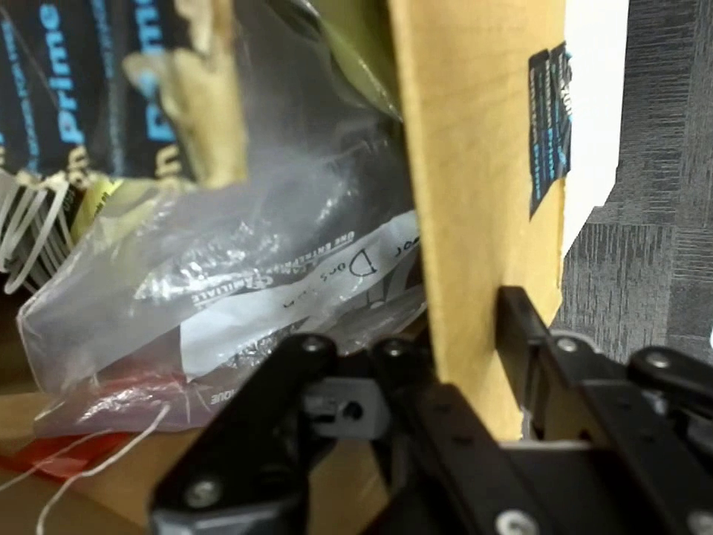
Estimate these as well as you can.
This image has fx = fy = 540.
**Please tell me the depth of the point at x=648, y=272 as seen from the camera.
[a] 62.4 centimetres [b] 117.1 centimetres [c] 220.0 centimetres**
[b]

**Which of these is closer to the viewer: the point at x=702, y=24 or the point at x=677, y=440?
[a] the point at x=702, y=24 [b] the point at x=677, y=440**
[b]

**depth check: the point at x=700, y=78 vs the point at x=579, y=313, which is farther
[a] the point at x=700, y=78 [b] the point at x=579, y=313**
[b]

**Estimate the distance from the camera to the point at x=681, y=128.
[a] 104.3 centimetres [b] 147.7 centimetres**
[a]

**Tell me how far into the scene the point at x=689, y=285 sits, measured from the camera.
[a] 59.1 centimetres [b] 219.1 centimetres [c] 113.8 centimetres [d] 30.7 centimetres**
[c]

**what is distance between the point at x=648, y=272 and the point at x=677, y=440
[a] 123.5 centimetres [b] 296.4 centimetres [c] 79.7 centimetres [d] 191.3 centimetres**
[a]

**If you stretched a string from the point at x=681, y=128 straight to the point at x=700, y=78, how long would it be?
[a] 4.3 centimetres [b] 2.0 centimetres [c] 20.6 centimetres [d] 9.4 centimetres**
[d]

